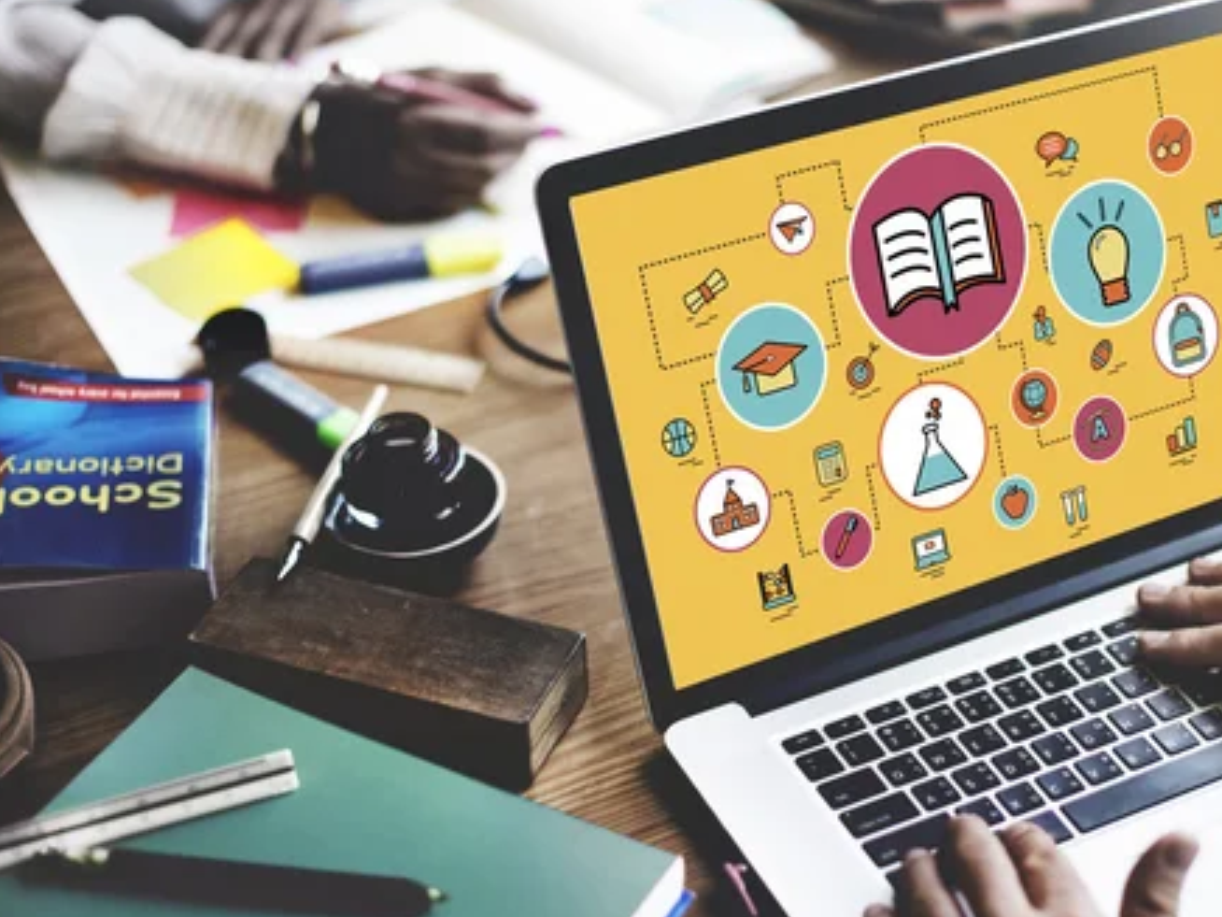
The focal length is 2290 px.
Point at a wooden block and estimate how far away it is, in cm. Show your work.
Pixel: (402, 668)
Endpoints: (206, 618), (575, 716)
Size in pixels = sqrt((575 - 206)**2 + (716 - 618)**2) = 382 px
Real size ~ 17.4 cm
Depth = focal length * real size / size in pixels = 2290 * 17.4 / 382 = 104.3 cm
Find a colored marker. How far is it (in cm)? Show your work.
Pixel: (402, 265)
Endpoints: (301, 279), (500, 248)
Size in pixels = sqrt((500 - 301)**2 + (279 - 248)**2) = 201 px
Real size ~ 12.0 cm
Depth = focal length * real size / size in pixels = 2290 * 12.0 / 201 = 136.7 cm
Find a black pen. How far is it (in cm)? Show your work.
Pixel: (245, 884)
Endpoints: (40, 867), (447, 898)
Size in pixels = sqrt((447 - 40)**2 + (898 - 867)**2) = 408 px
Real size ~ 16.6 cm
Depth = focal length * real size / size in pixels = 2290 * 16.6 / 408 = 93.2 cm
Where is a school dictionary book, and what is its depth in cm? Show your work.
Pixel: (88, 511)
Endpoints: (74, 654), (102, 374)
Size in pixels = sqrt((102 - 74)**2 + (654 - 374)**2) = 281 px
Real size ~ 13.4 cm
Depth = focal length * real size / size in pixels = 2290 * 13.4 / 281 = 109.2 cm
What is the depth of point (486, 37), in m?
1.602
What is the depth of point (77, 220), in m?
1.422
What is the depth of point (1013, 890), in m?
0.940
